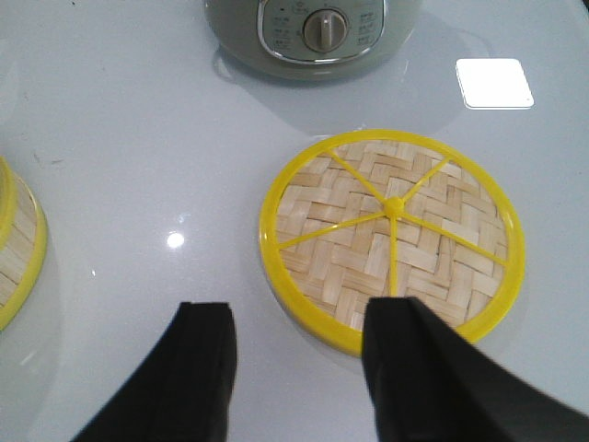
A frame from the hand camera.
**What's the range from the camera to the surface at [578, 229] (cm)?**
It's roughly 40.8 cm from the lens.

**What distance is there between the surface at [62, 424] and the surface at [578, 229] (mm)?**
Straight line: 447 mm.

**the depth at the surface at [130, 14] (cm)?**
I'd say 57.8 cm.

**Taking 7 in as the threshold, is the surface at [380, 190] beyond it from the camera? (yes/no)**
yes

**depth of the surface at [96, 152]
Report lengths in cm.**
About 45.6 cm from the camera.

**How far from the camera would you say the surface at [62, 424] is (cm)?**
I'd estimate 32.2 cm.

